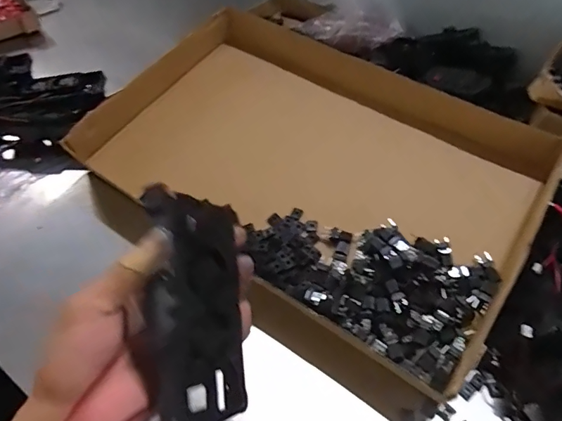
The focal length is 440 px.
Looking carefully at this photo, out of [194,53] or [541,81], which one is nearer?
[541,81]

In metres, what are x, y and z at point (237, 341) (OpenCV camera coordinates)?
(-0.029, 0.090, 0.307)

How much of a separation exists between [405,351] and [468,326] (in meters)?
0.066

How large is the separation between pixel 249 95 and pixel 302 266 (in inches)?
10.16

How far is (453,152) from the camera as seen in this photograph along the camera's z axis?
0.547 meters

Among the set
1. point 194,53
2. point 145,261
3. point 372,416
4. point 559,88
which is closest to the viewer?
point 145,261

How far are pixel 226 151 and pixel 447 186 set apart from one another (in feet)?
0.964

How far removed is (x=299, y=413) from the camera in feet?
1.271

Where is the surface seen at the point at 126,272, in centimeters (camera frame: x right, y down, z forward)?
(-8.8, 3.5, 25.9)

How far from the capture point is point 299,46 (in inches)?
27.13

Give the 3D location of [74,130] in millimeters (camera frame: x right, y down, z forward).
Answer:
(-253, -99, 552)

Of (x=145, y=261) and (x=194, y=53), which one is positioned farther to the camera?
(x=194, y=53)

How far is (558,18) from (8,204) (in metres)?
0.973

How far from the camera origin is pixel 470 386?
40.8 cm

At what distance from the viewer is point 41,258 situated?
51.2cm

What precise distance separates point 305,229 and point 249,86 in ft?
0.753

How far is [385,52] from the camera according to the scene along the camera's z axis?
74.5 centimetres

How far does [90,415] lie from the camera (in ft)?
0.827

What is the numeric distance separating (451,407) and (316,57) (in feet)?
1.713

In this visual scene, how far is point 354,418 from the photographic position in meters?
0.384

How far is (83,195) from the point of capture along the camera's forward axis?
0.578 metres

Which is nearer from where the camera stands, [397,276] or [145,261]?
[145,261]

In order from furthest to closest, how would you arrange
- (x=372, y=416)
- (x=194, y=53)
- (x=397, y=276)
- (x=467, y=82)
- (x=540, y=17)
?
(x=540, y=17) → (x=467, y=82) → (x=194, y=53) → (x=397, y=276) → (x=372, y=416)
